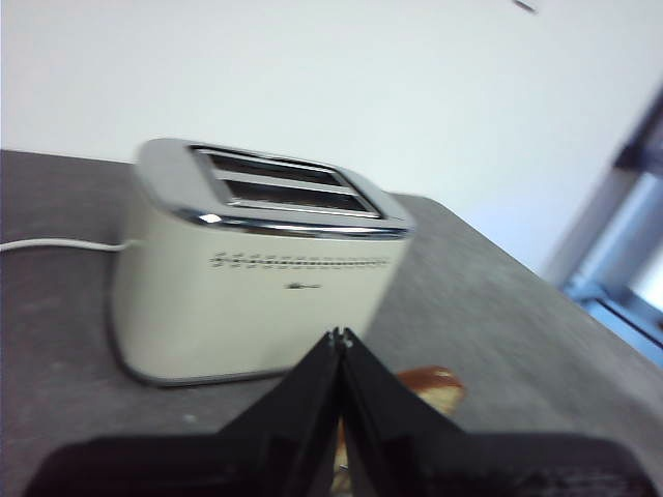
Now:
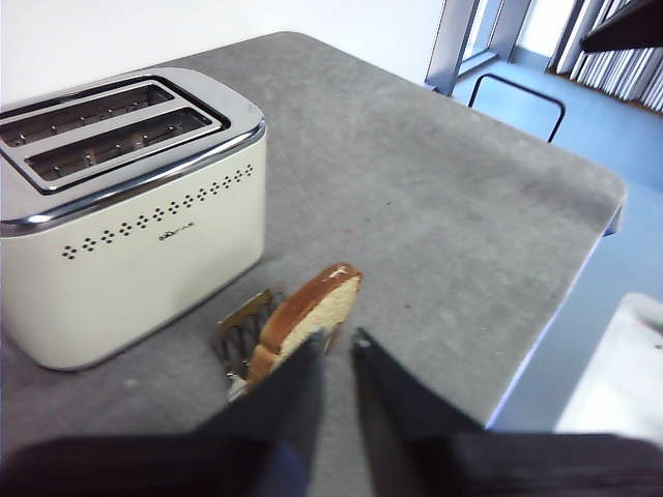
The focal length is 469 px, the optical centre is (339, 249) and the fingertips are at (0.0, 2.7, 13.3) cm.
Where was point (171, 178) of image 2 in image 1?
[323, 236]
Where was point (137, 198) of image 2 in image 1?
[290, 239]
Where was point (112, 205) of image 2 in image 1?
[269, 235]
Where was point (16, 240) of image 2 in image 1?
[185, 229]
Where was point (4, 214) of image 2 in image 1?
[193, 204]
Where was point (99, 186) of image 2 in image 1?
[266, 217]
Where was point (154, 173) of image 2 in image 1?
[312, 225]
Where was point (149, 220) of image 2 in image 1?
[289, 264]
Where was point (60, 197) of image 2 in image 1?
[235, 211]
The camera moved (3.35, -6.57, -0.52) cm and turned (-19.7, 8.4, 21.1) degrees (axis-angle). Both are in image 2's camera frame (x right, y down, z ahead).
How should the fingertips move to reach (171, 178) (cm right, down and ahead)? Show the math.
Match in image 1: (323, 236)
Lens distortion: small
Corrected for the turn = (323, 236) rotated by (19.7, -8.4, -21.1) degrees = (215, 89)
Parallax in y = 89 − 178 = -89 px
Pixels from centre = 89 − 249 = -160 px
Depth = (focal length × move down − pixels from centre × move ahead) ÷ parallax = (469 × (-6.57) − (-160) × (-0.52)) ÷ (-89) = (-3081.33 − 83.2) ÷ (-89) = -3164.53 ÷ (-89) = 35.6 cm
Right of the camera = (x − centre x) × depth ÷ focal length = (171 − 339) × 35.6 ÷ 469 = -12.8 cm
Down from the camera = (y − centre y) × depth ÷ focal length = (178 − 249) × 35.6 ÷ 469 = -5.4 cm
Offset = (right, down, depth) − fingertips = (-12.8, -5.4, 35.6) − (0.0, 2.7, 13.3) = (-12.8, -8.1, 22.3) cm
Would closing now pinch that exact spot? no
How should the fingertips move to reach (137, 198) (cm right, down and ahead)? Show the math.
Match in image 1: (290, 239)
Lens distortion: small
Corrected for the turn = (290, 239) rotated by (19.7, -8.4, -21.1) degrees = (183, 105)
Parallax in y = 105 − 198 = -93 px
Pixels from centre = 105 − 249 = -144 px
Depth = (focal length × move down − pixels from centre × move ahead) ÷ parallax = (469 × (-6.57) − (-144) × (-0.52)) ÷ (-93) = (-3081.33 − 74.88) ÷ (-93) = -3156.21 ÷ (-93) = 33.9 cm
Right of the camera = (x − centre x) × depth ÷ focal length = (137 − 339) × 33.9 ÷ 469 = -14.6 cm
Down from the camera = (y − centre y) × depth ÷ focal length = (198 − 249) × 33.9 ÷ 469 = -3.7 cm
Offset = (right, down, depth) − fingertips = (-14.6, -3.7, 33.9) − (0.0, 2.7, 13.3) = (-14.6, -6.4, 20.6) cm
Would closing now pinch that exact spot? no
